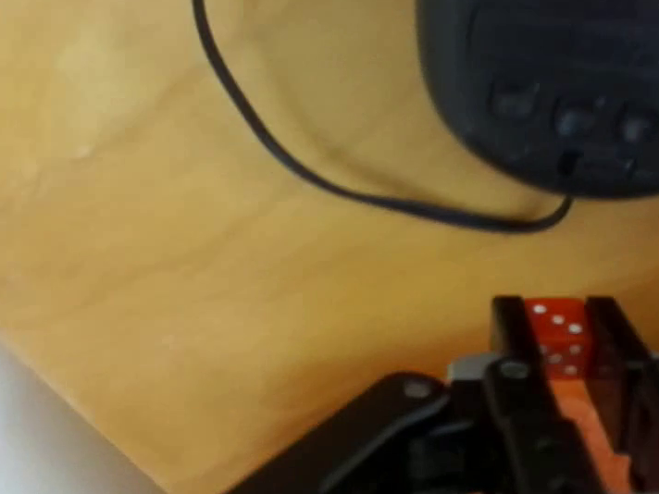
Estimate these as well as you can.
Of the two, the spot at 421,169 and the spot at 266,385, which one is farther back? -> The spot at 266,385.
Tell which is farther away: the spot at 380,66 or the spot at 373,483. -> The spot at 380,66.
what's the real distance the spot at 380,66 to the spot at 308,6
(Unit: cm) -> 2.6 centimeters.
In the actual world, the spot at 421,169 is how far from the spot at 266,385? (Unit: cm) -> 11.2 centimeters.
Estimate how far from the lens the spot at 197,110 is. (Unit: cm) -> 21.9 centimeters.
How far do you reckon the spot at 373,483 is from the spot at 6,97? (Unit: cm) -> 18.5 centimeters.
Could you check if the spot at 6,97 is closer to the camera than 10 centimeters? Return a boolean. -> False
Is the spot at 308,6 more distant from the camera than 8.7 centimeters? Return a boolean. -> True
